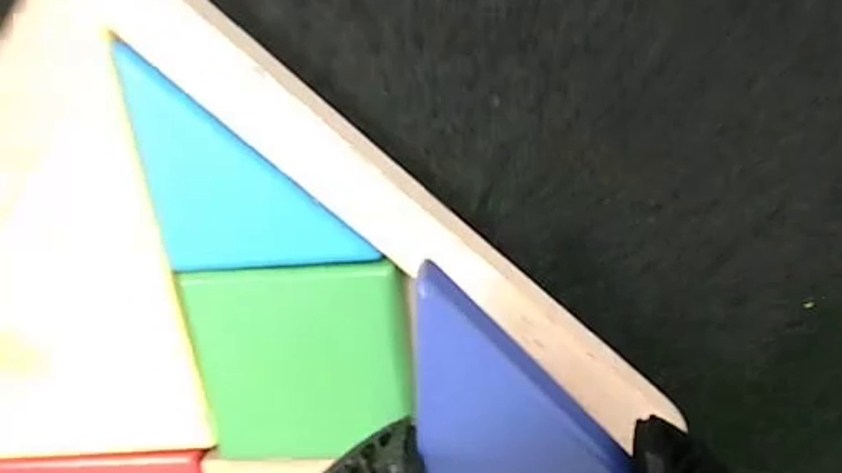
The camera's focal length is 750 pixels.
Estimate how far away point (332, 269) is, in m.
0.124
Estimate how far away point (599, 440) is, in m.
0.119
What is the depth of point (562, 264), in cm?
12.8
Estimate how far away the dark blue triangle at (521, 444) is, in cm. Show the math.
Physical size ≈ 3.2 cm
Edge pixels: (418, 447), (615, 443)
Apparent size = √((615 − 418)² + (447 − 443)²) = 197 px
Depth = focal length × physical size / apparent size = 750 × 3.2 / 197 = 12.2 cm
